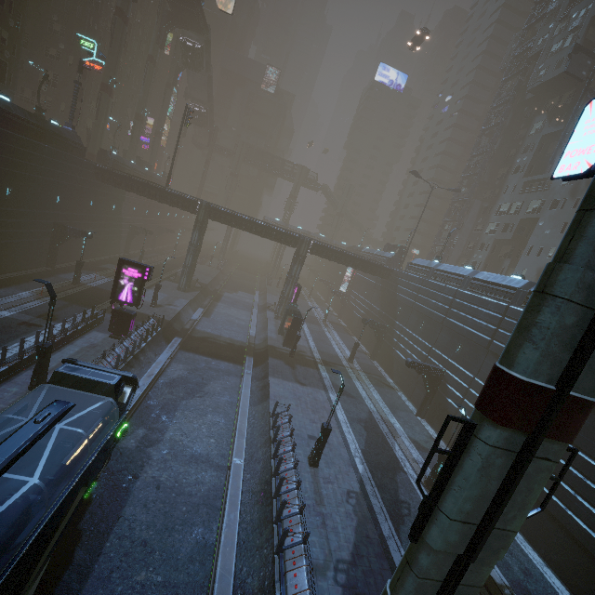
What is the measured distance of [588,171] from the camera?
22.2 ft

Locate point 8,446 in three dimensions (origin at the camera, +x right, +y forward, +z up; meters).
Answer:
(-6.94, 7.16, -3.59)

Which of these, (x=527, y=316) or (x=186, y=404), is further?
(x=186, y=404)

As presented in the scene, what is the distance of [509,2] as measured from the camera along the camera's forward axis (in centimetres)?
6153

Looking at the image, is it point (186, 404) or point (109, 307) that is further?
point (109, 307)

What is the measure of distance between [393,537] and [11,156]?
1454 inches

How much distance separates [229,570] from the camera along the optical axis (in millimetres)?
10617

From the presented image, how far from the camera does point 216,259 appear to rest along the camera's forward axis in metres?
74.4

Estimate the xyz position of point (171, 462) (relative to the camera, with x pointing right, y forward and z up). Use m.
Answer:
(-6.34, 14.98, -8.31)

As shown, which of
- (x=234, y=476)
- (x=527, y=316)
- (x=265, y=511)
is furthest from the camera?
(x=234, y=476)

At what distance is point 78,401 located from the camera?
1026 centimetres

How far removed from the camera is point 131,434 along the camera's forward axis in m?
15.8

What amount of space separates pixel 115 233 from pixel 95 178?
10617 mm

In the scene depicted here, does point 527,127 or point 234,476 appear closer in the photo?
point 234,476

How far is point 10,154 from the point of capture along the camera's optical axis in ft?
77.4

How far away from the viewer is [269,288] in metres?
61.5

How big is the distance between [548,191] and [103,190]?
5687 centimetres

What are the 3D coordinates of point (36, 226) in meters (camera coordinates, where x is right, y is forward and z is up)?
(-25.05, 28.58, 6.83)

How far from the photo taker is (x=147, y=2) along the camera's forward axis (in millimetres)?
52875

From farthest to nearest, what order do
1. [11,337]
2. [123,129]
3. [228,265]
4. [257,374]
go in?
[228,265], [123,129], [257,374], [11,337]

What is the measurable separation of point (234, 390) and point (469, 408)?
17957 millimetres

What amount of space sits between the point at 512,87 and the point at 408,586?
67.0 m

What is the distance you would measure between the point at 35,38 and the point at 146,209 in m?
24.0
